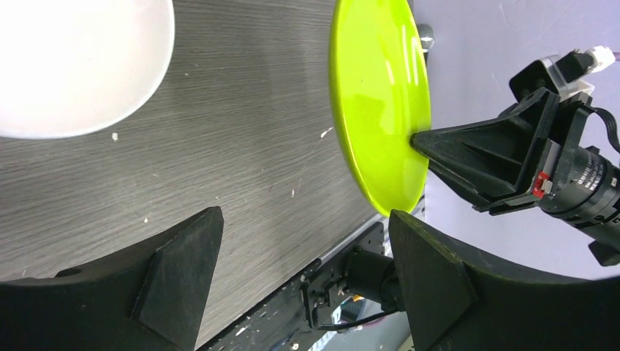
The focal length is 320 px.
Query: Should the TCP slide left or right to align with the white bowl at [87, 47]?
Result: left
Query: Distance of the lime plate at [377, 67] from the gripper fingertips? [cm]
Result: 13
Query: Suppose you drive the end effector forward by 3 cm. Would you still come up short of the white bowl?
Result: Yes.
